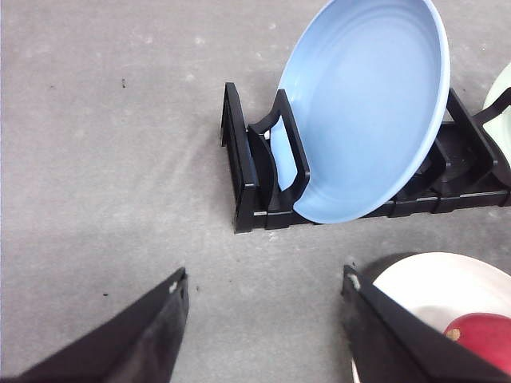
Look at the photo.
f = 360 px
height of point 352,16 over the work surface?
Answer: approx. 138 millimetres
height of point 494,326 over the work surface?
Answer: approx. 75 millimetres
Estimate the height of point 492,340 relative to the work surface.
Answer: approx. 79 millimetres
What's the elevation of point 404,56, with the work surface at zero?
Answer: approx. 152 millimetres
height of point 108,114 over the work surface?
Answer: approx. 0 millimetres
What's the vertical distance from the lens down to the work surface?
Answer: approx. 310 millimetres
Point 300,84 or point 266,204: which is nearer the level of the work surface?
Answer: point 266,204
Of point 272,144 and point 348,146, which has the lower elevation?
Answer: point 272,144
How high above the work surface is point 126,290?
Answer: approx. 0 millimetres
